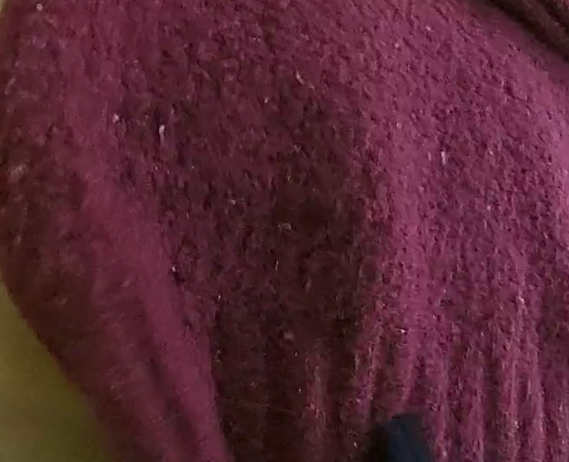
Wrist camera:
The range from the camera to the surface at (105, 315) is four inches.
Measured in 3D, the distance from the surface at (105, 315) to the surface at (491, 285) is four inches.
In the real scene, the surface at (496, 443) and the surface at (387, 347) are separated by two inches, point to point.
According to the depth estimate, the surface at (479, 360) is five inches from the camera.
